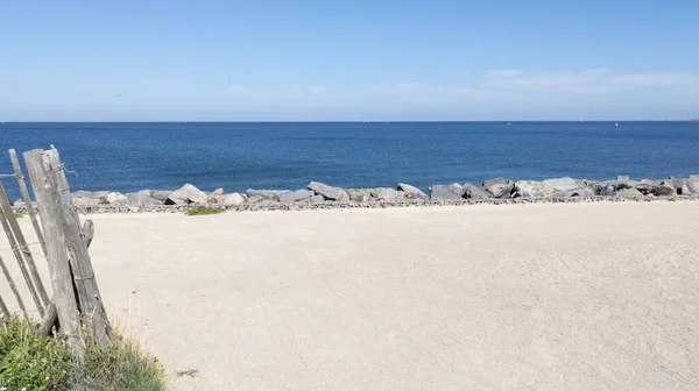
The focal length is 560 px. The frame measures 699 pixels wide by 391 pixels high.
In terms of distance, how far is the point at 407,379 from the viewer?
21.7 ft

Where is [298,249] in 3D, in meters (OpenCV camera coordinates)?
(-1.15, 1.23, 12.77)

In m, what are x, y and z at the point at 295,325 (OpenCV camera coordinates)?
(-0.79, 1.89, 8.21)

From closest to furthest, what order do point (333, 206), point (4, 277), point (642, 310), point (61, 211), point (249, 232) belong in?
1. point (61, 211)
2. point (642, 310)
3. point (4, 277)
4. point (249, 232)
5. point (333, 206)

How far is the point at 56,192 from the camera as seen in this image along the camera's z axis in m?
5.55

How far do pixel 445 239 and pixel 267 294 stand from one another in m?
5.72

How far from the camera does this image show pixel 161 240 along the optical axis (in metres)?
13.6

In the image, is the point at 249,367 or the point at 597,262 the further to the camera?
the point at 597,262

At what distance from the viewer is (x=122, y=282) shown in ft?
33.7

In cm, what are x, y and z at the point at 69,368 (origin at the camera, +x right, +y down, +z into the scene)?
(-282, 174, 568)

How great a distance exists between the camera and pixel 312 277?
1062cm

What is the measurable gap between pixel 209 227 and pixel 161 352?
813 cm

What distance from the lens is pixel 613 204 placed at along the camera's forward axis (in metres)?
19.4

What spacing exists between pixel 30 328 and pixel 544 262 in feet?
30.5

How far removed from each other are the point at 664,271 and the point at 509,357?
18.1 ft

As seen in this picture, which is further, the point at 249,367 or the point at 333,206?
the point at 333,206

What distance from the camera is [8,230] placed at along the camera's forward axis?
6.08m

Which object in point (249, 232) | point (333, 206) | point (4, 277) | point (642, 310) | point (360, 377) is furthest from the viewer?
point (333, 206)

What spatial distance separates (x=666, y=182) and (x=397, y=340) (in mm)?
19840

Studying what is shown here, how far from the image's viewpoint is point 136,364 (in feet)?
19.0

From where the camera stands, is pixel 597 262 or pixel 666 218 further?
pixel 666 218

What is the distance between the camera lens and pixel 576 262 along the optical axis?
11617 mm

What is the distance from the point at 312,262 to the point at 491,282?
362 cm
